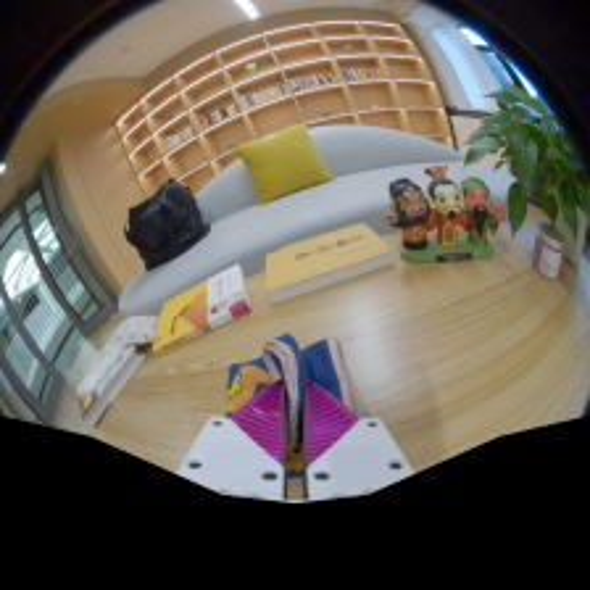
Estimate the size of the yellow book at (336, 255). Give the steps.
Physical size ≈ 20.5 cm
Endpoints: (266, 279), (383, 240)
Size in pixels = √((383 - 266)² + (279 - 240)²) = 123 px
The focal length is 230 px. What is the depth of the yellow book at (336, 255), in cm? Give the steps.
Depth = focal length × physical size / size in pixels = 230 × 20.5 / 123 = 38.3 cm
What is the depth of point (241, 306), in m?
0.360
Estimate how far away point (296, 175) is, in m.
1.044
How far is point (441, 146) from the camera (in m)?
0.934
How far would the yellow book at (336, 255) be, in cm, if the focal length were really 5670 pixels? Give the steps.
Depth = focal length × physical size / size in pixels = 5670 × 20.5 / 123 = 945.0 cm
